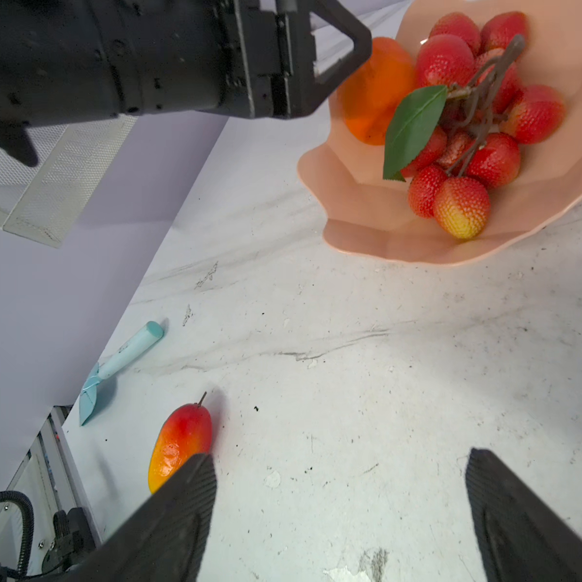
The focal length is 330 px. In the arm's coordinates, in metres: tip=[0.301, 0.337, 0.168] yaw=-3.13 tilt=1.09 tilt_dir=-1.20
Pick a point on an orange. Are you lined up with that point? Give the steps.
Orange: pixel (373, 91)
Going straight down, the gripper lands at: (465, 473)
Offset right in the picture ≈ -0.001 m
Offset up in the picture ≈ 0.245 m
Picture right, in the arm's axes = (cos(yaw), sin(yaw)) = (cos(-3.13), sin(-3.13)) = (-1.000, -0.012)
Picture up, in the arm's axes = (-sin(yaw), cos(yaw)) = (0.012, -1.000)
Move = offset right × picture right + offset up × picture up = -0.001 × (-1.000, -0.012) + 0.245 × (0.012, -1.000) = (0.004, -0.245) m
Target = tip + move = (0.301, 0.337) + (0.004, -0.245) = (0.305, 0.092) m
Length of the move = √(0.004² + (-0.245)²) = 0.245 m
Lined up (within 0.02 m)? 0.245 ≥ 0.02, so no
